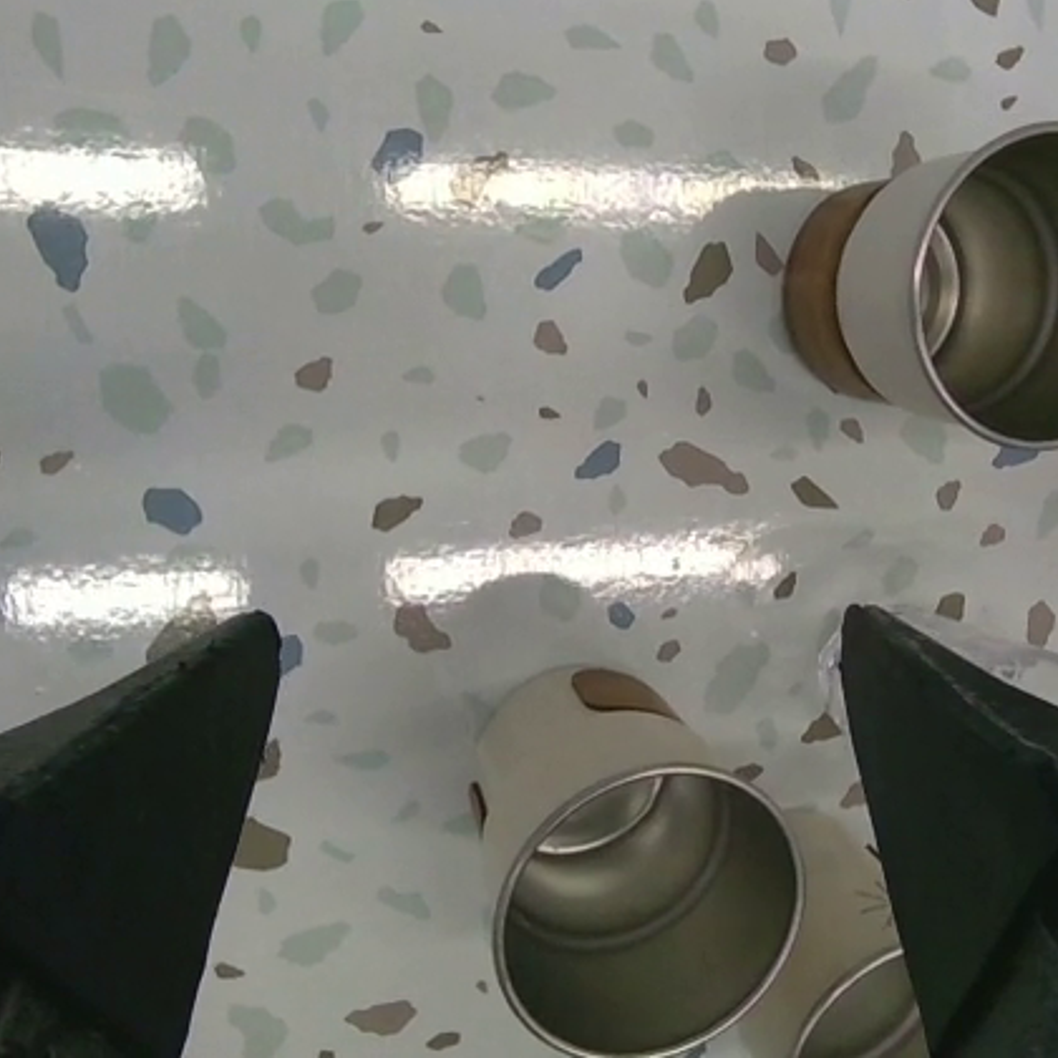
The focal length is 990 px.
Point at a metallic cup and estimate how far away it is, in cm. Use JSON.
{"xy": [641, 867], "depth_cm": 29.8}
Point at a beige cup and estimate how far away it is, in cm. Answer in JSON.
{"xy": [865, 1013], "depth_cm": 31.8}
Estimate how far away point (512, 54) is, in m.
0.27
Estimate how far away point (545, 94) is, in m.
0.28
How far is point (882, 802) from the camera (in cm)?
12.7
